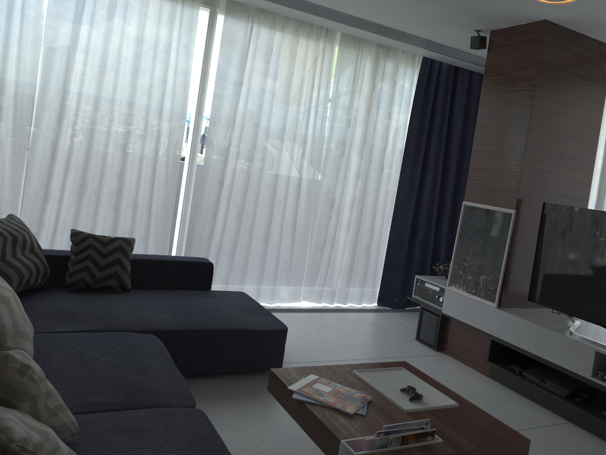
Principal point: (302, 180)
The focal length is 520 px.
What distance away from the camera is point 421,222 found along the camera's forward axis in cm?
543

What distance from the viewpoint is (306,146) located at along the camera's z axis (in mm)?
4805

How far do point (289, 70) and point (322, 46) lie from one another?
1.38 ft

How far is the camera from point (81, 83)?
154 inches

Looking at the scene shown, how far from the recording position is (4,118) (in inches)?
146

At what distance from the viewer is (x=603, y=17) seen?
11.3ft

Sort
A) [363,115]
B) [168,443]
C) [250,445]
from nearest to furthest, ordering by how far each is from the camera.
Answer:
[168,443] → [250,445] → [363,115]

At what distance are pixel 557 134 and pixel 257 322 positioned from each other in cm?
252

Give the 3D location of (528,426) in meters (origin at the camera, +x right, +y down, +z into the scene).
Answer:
(1.30, 1.41, 3.02)

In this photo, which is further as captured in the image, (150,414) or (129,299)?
(129,299)

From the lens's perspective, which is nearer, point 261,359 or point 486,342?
point 261,359

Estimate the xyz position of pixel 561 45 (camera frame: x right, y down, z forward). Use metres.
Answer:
(1.85, -0.97, 3.74)

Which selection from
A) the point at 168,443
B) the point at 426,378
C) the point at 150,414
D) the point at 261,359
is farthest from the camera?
the point at 261,359

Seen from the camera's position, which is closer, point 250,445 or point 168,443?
point 168,443

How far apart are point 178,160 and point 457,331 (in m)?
2.59

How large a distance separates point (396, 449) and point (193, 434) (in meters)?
0.72

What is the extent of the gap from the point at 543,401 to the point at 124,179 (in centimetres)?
334

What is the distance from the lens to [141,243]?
4.23 m

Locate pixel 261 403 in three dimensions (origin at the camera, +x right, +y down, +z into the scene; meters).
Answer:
(-0.22, 1.20, 2.81)

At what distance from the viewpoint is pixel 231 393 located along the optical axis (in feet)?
9.43

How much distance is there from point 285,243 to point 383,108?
1.65 meters

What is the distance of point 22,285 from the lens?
2.91 m

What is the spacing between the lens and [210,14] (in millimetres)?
4391
